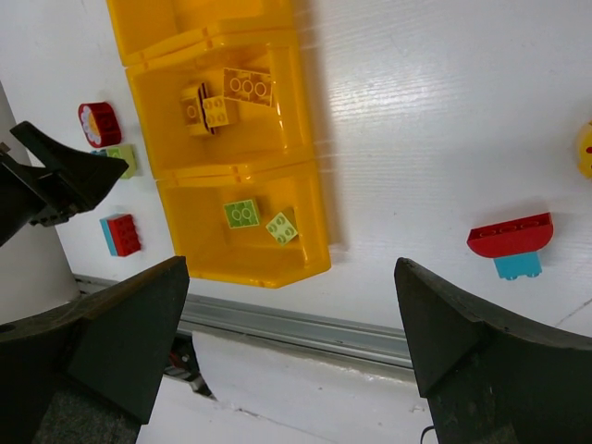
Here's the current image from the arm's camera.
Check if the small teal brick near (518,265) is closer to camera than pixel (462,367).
No
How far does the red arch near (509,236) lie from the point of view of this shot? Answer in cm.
About 29.1 centimeters
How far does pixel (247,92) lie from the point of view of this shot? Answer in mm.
About 377 millimeters
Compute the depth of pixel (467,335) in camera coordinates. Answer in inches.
About 3.3 inches
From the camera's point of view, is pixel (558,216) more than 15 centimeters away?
Yes
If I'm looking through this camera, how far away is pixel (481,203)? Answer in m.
About 0.322 meters
